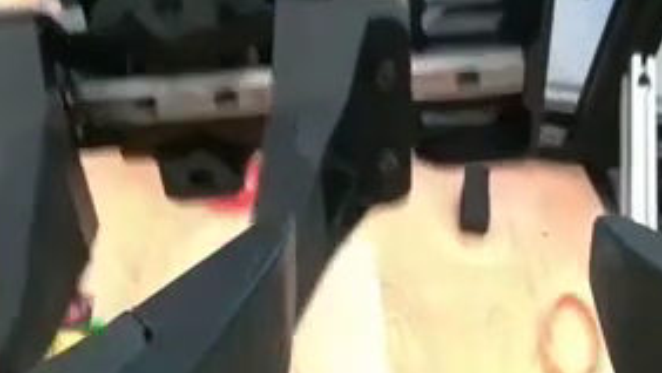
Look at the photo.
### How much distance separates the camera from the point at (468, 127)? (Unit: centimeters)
20.1 centimeters.

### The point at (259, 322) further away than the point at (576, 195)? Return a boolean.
False

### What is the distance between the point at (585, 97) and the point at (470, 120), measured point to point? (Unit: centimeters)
42.3 centimeters.

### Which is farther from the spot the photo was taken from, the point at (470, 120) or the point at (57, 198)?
The point at (470, 120).

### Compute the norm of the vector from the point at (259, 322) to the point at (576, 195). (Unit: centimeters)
53.2 centimeters.

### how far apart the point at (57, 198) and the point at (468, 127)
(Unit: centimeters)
10.3 centimeters.

